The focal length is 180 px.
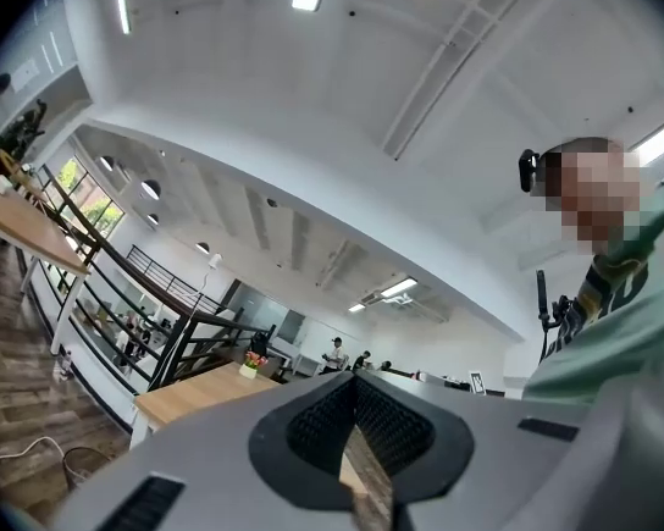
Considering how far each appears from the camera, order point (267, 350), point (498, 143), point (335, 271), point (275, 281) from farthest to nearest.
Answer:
point (275, 281)
point (335, 271)
point (267, 350)
point (498, 143)

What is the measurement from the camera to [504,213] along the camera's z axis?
1.70 meters

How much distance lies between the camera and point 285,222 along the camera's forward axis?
510.6 cm

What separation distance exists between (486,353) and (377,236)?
286.5 cm

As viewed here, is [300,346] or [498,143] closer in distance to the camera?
[498,143]

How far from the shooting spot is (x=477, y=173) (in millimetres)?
1673

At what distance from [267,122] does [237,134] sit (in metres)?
0.41

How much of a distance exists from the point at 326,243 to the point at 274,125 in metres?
3.15

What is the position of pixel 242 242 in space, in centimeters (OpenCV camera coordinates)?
(-374.0, -98.8, 740.9)

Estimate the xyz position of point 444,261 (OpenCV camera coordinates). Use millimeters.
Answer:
(1119, -48, 1644)

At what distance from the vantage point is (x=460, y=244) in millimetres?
1812

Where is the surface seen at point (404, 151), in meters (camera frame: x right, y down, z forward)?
(0.824, -1.356, 1.903)

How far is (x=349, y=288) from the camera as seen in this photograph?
6.22 meters

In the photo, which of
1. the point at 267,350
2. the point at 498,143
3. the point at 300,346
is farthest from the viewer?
the point at 300,346

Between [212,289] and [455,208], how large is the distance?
7993 mm

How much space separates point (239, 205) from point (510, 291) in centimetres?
646.7

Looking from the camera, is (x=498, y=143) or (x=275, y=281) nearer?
(x=498, y=143)

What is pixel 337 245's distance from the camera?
459.0 centimetres

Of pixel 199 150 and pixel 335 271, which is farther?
pixel 335 271

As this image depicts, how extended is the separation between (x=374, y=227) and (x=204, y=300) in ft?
24.48

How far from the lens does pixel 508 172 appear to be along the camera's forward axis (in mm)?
1434

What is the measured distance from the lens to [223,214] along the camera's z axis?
5893 millimetres

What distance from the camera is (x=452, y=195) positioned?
6.740ft
